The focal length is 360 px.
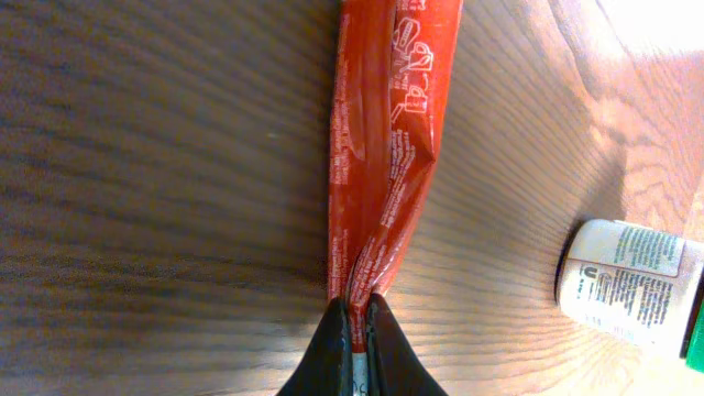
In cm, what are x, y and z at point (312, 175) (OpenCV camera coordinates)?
(-0.9, -0.5, 9.2)

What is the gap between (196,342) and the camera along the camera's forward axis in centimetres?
8.1

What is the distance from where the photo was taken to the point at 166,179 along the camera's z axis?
0.232 feet

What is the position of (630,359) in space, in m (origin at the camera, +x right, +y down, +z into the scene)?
(0.365, 0.211, 0.457)

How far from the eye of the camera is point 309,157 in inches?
3.58

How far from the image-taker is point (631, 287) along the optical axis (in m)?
0.188

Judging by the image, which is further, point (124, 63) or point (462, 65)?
point (462, 65)

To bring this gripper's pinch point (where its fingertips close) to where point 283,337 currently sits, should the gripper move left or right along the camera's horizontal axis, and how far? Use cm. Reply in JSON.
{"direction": "left", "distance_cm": 1.8}

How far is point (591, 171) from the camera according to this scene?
22.1 cm

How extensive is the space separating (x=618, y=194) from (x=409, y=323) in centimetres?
23.5

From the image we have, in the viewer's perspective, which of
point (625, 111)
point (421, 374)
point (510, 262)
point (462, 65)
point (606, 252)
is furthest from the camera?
point (625, 111)

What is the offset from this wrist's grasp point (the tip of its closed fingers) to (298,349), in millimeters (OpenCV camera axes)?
(-14, 9, 6)

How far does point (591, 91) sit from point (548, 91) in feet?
0.174

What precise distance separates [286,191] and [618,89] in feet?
0.782

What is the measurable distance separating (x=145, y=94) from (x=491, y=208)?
0.439 feet

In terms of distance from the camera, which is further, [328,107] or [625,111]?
[625,111]

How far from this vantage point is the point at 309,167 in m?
0.091

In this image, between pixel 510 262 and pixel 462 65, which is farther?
pixel 510 262

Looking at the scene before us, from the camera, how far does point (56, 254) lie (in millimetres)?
62

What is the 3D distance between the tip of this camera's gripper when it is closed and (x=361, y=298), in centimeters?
1.1

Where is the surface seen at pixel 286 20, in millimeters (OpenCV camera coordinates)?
(-14, -40, 80)

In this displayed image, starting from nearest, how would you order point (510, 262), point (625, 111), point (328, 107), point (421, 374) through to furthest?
point (421, 374) < point (328, 107) < point (510, 262) < point (625, 111)

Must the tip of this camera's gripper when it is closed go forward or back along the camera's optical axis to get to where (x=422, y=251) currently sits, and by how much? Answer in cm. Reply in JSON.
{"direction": "forward", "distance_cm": 3.3}

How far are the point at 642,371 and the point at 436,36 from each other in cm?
68.8

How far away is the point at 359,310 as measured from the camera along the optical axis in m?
0.084

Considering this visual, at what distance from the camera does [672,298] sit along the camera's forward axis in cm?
17.6

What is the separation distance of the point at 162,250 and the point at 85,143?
0.024m
